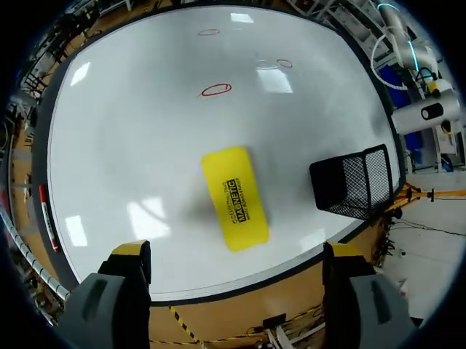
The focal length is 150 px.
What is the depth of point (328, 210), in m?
0.18
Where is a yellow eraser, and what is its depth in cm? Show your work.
Location: (228, 174)
Edges: (222, 150), (250, 246)
Apparent size = √((250 - 222)² + (246 - 150)²) = 100 px
Real size ≈ 10.8 cm
Depth = focal length · real size / apparent size = 150 · 10.8 / 100 = 16.2 cm
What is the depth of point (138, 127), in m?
0.16
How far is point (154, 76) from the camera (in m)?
0.17
